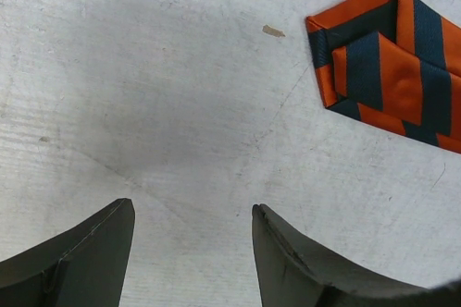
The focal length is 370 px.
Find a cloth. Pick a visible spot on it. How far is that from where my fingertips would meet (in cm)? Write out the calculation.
Where the fingertips would meet: pixel (191, 210), depth ≈ 14.9 cm
Cloth: pixel (400, 69), depth ≈ 18.9 cm
Ahead = object depth − fingertip depth = 18.9 − 14.9 = 4.0 cm
Right of the fingertips ≈ 10.8 cm
Down from the fingertips ≈ -6.9 cm
Straight-line distance = √(ahead² + right² + down²) = √(4.0² + 10.8² + (-6.9)²) = 13.4 cm
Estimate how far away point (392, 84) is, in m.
0.19
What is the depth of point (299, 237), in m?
0.10
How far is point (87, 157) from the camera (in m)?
0.18
